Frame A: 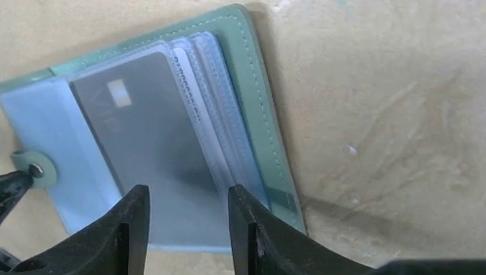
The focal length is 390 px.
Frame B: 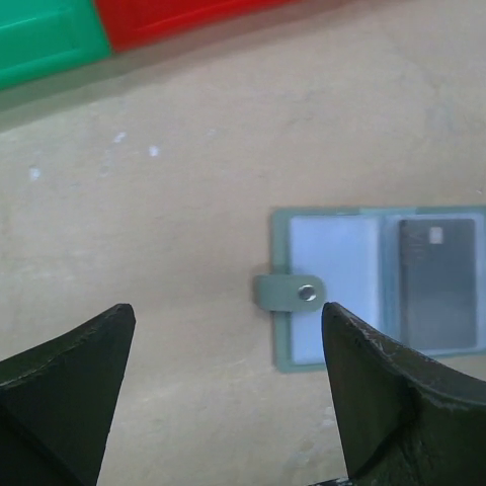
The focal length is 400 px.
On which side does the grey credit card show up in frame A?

left

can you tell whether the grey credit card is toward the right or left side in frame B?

right

